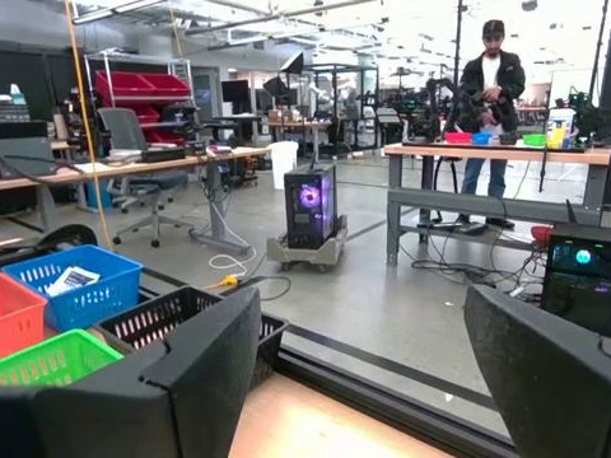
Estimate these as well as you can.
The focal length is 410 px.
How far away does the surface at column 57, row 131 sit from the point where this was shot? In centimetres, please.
319.7 cm, roughly.
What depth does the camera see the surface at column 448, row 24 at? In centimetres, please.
The depth is 435.7 cm.
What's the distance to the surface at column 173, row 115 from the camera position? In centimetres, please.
That's 347.9 cm.
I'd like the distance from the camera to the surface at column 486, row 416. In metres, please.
Approximately 1.301 m.
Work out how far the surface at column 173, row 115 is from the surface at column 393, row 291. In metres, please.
Approximately 2.413 m.
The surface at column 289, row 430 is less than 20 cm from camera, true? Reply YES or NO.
NO.
